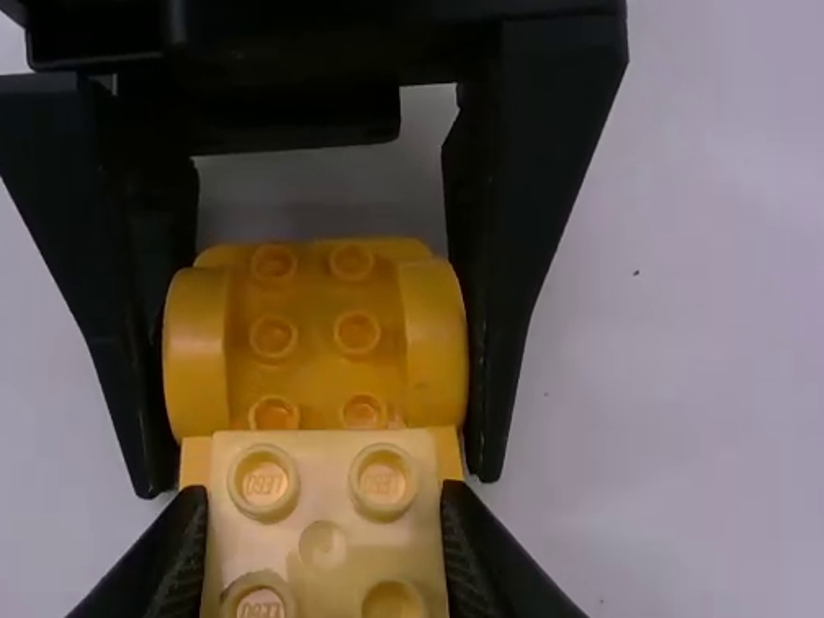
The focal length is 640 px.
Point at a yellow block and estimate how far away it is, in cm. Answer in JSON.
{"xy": [327, 334], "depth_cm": 12.3}
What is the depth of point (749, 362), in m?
0.14
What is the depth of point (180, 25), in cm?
9.6
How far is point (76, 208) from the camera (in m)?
0.10
